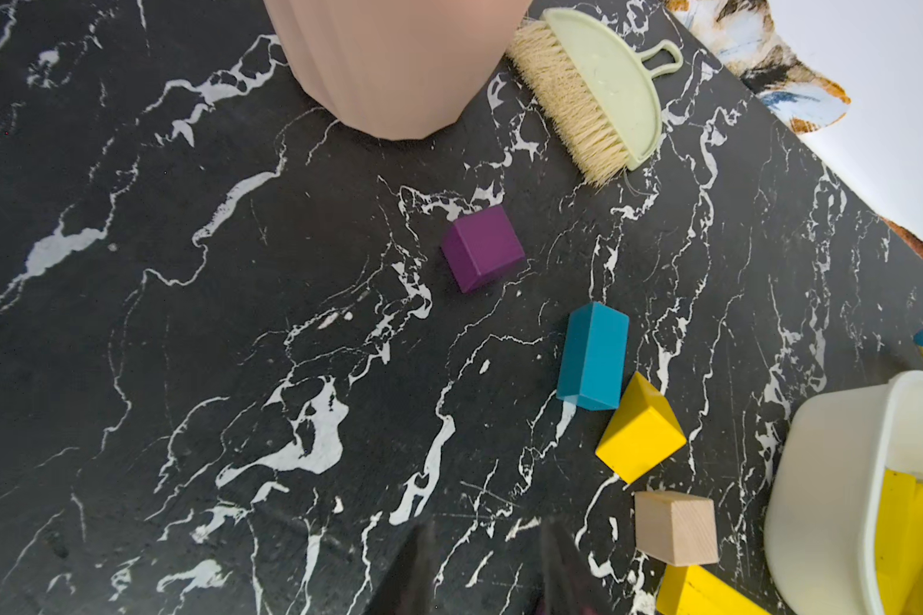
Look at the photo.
[request] If I nudge the small yellow block near <705, 606> horizontally to increase its separation from the gripper, does it move left or right?
[reply] right
[request] Which has fewer pixel columns between it and the image's left edge: the tan cube near <674, 520> or the purple block near <481, 245>?
[reply] the purple block
[request] Using clock directions with 12 straight ahead, is the white plastic tub near <906, 427> nearer 3 o'clock or 9 o'clock for someone behind the camera facing the same way?
[reply] 3 o'clock
[request] To move the tan cube near <674, 520> closer to the middle of the picture, which way would it have to go, right or left?
[reply] left
[request] From the camera's viewpoint, on which side of the small yellow block near <705, 606> is the purple block near <481, 245> located: left or right?
[reply] left
[request] Pushing a blind up over this picture from the bottom, which disappears first: the purple block near <481, 245> or the small yellow block near <705, 606>?
[reply] the small yellow block
